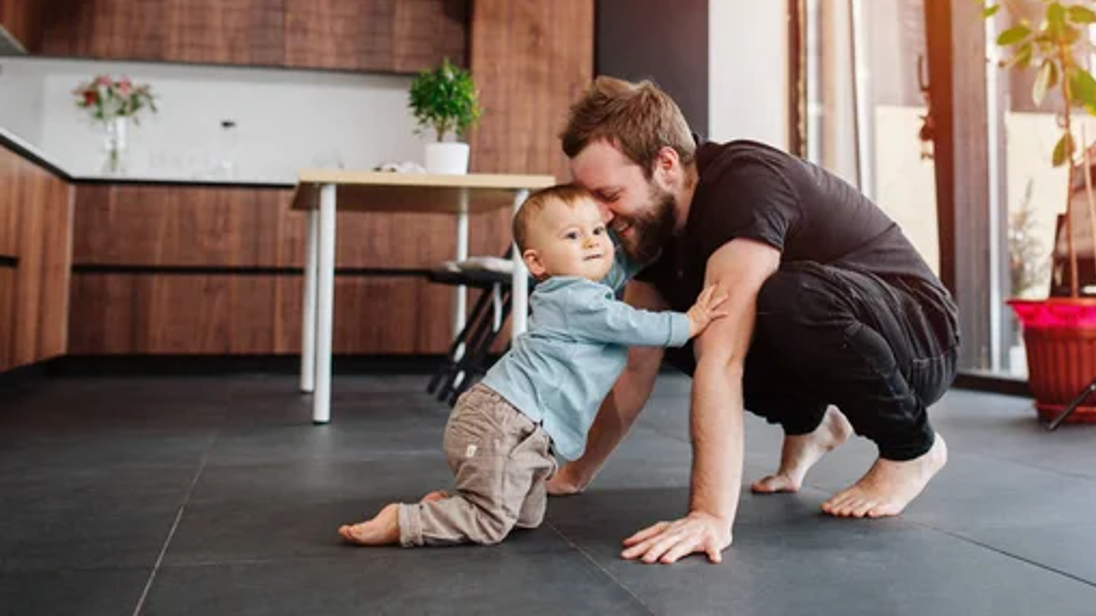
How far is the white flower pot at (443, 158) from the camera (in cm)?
407.4
